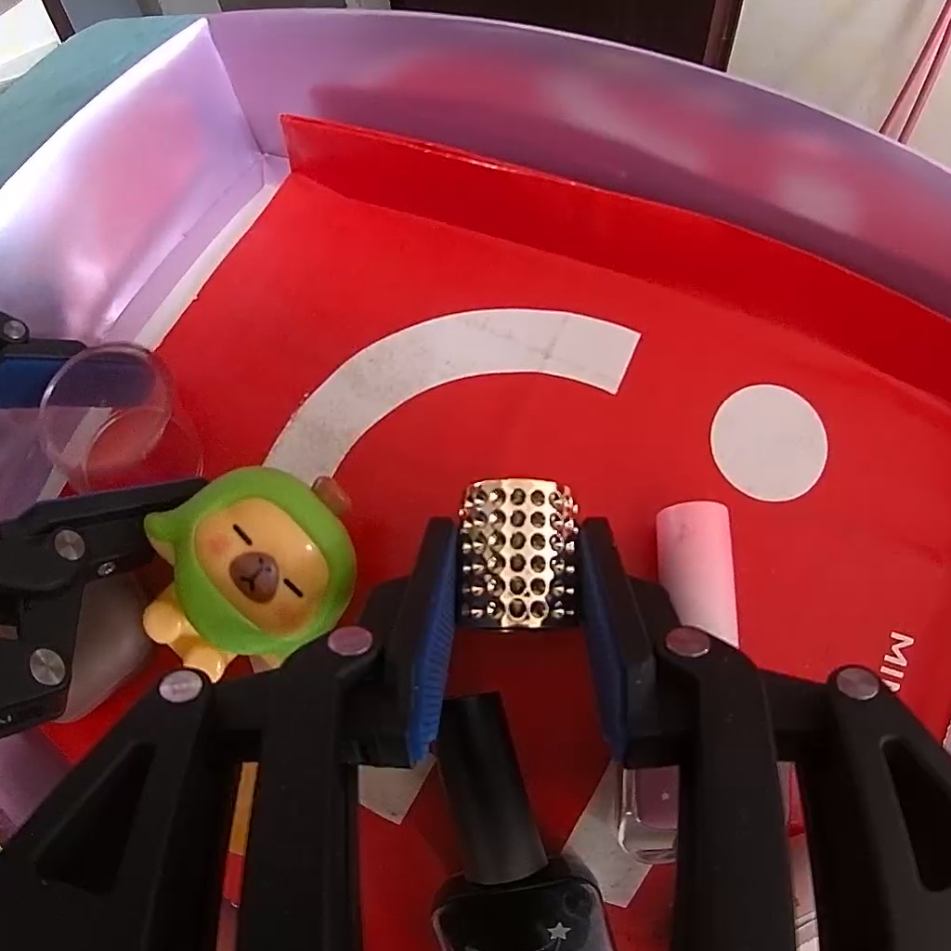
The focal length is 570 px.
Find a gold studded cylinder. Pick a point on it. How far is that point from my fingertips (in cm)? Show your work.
Where the fingertips would meet: pixel (519, 548), depth ≈ 12.9 cm
Gold studded cylinder: pixel (515, 574), depth ≈ 10.4 cm
Forward = object depth − fingertip depth = 10.4 − 12.9 = -2.5 cm
Right of the fingertips ≈ -0.1 cm
Down from the fingertips ≈ -0.2 cm
Distance = √(forward² + right² + down²) = √((-2.5)² + (-0.1)² + (-0.2)²) = 2.5 cm
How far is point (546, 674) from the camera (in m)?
0.11
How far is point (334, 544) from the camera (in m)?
0.10
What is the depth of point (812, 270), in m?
0.13
